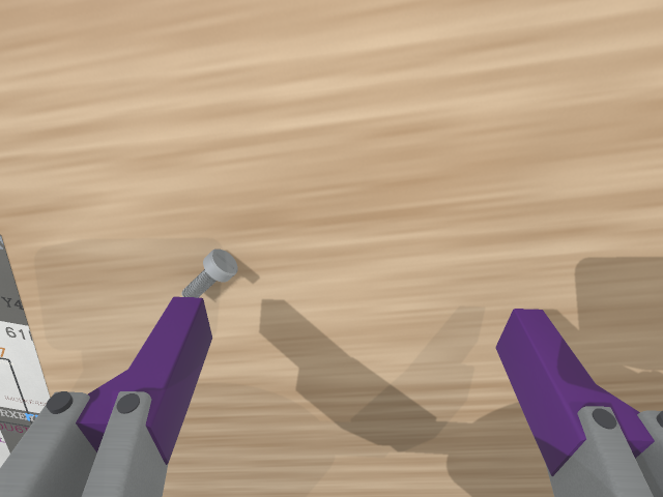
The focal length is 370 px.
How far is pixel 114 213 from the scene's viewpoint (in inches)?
5.04

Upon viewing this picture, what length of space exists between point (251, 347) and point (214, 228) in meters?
0.056

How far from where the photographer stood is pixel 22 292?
148 mm

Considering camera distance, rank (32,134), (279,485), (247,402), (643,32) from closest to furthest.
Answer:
1. (643,32)
2. (32,134)
3. (247,402)
4. (279,485)

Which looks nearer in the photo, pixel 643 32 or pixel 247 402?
pixel 643 32

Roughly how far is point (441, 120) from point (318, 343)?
95 millimetres

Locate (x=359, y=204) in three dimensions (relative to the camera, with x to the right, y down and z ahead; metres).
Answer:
(0.009, -0.014, 0.120)

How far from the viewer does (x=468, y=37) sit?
3.77 inches

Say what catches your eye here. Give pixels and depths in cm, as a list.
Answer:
- bolt [214, 270]: 12.3 cm

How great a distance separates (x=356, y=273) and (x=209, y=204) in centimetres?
5.6

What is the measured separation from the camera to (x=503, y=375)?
15.3 centimetres

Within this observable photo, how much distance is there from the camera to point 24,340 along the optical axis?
0.529 ft

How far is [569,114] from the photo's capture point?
103mm

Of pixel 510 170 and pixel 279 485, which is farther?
pixel 279 485

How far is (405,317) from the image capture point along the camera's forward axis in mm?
142

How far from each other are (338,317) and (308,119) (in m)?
0.074

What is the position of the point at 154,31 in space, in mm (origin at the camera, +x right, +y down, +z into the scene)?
(-48, -59, 100)

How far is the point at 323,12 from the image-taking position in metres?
0.095
